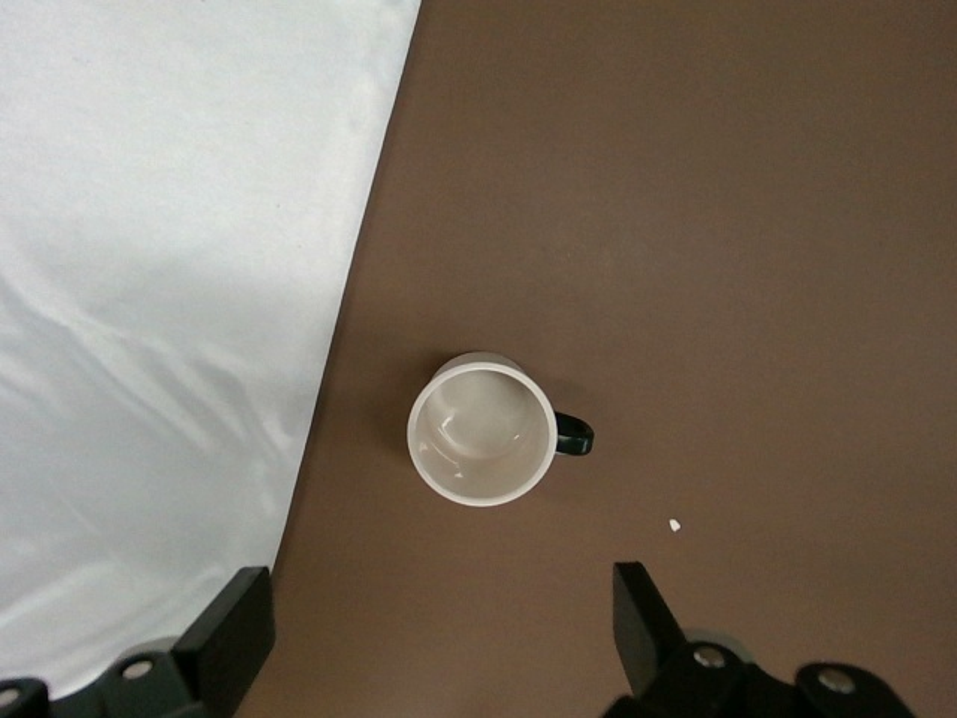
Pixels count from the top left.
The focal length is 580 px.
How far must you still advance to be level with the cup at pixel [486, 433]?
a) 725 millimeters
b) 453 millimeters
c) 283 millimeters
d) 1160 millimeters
c) 283 millimeters

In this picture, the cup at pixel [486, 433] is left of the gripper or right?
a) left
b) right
b) right

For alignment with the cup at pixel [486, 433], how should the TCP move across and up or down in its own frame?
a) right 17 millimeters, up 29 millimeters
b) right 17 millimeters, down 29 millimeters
b) right 17 millimeters, down 29 millimeters

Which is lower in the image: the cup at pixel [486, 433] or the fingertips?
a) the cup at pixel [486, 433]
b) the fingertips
b) the fingertips

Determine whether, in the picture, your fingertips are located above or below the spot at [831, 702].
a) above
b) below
a) above

